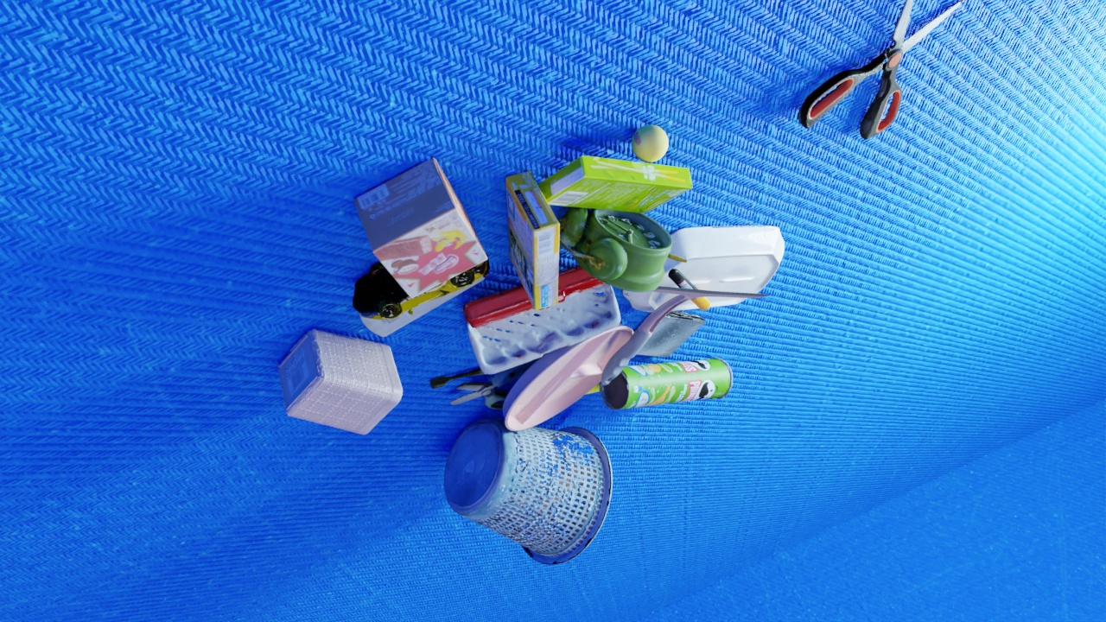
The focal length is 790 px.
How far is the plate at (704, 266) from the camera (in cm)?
113.5
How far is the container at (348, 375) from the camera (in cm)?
94.5
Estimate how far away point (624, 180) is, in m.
0.88
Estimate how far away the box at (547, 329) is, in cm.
99.7
